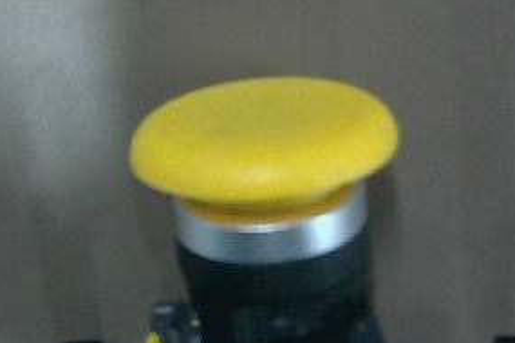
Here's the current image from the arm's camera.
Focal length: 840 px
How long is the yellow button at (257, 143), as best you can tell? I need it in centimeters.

approx. 3.8 cm

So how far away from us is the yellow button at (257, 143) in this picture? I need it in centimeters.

approx. 11.7 cm

